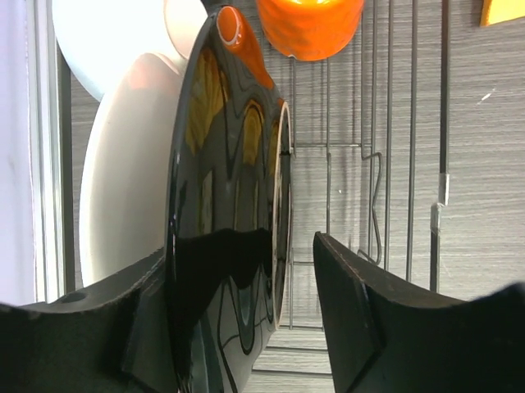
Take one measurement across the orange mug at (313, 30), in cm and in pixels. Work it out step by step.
Actual span: about 7.7 cm
Endpoints: (263, 30), (355, 30)
Span in the image = 355 - 263 = 92 px
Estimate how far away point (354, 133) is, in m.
0.31
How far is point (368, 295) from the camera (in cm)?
7.8
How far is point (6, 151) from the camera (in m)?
0.35
